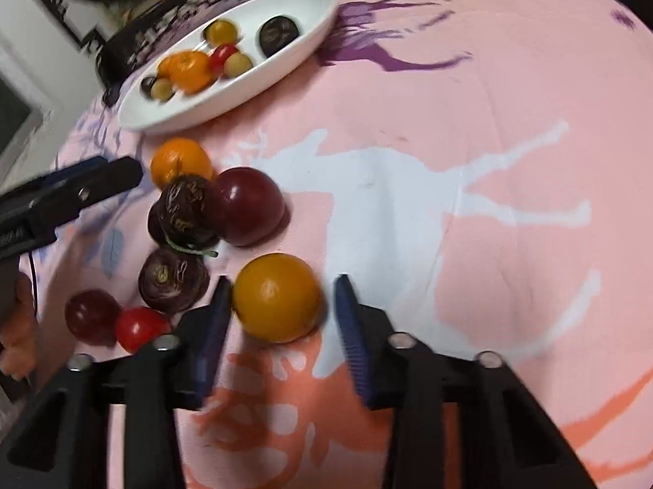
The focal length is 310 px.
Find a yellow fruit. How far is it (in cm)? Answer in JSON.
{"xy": [277, 291], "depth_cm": 10.7}
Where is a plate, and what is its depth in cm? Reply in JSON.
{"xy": [310, 6], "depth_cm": 27.7}
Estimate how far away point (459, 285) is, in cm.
10.4
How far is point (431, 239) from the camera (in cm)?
12.0
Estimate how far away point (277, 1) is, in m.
0.32
